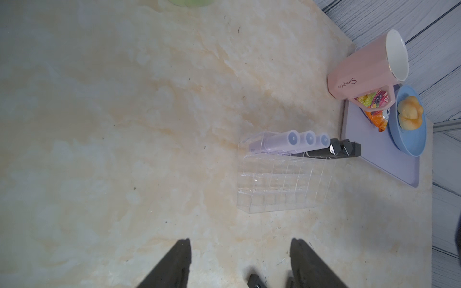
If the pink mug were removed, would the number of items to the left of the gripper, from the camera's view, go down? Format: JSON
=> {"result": "no"}
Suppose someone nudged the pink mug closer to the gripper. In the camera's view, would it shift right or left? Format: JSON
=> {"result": "left"}
